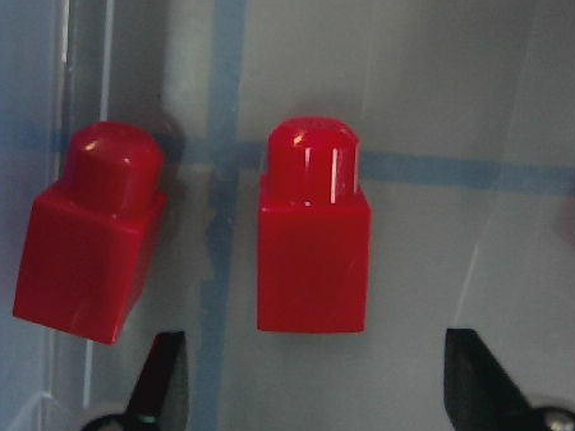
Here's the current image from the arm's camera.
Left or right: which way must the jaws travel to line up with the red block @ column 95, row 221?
Left.
